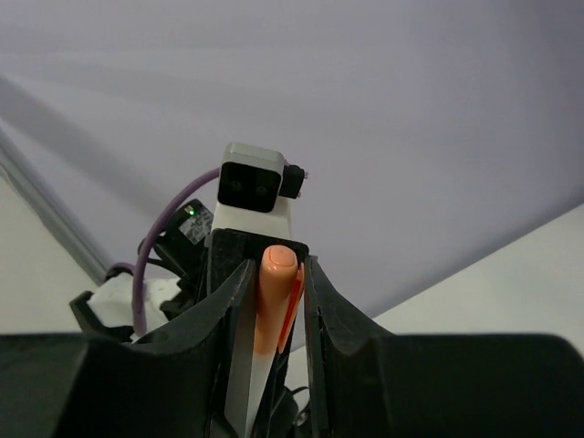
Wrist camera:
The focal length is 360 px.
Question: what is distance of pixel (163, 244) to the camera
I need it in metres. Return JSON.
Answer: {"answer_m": 0.307}

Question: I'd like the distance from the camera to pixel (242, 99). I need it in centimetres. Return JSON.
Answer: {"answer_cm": 62.3}

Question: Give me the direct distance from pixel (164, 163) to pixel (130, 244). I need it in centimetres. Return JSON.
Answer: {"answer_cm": 18.4}

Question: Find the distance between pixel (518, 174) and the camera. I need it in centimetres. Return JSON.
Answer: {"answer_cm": 66.1}

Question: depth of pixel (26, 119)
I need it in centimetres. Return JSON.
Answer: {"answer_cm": 63.3}

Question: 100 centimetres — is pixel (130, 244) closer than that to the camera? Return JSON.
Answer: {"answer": true}

